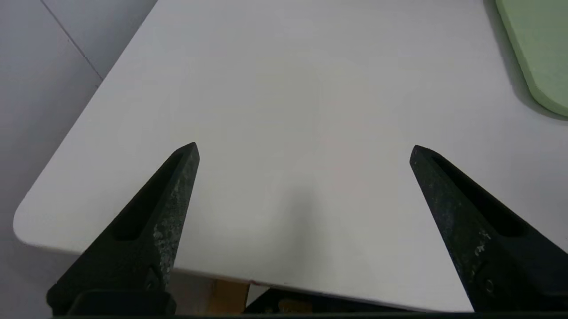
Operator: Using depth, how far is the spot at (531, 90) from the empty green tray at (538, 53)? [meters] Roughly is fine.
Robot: Around 0.06 m.
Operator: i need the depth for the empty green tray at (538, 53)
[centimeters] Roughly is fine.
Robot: It's 29 cm away.
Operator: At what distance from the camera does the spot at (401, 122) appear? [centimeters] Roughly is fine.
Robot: About 25 cm from the camera.
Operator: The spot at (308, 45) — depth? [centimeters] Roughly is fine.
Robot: Roughly 31 cm from the viewpoint.
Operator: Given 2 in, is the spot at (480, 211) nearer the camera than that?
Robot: No.
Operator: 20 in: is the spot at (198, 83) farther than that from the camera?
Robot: No.
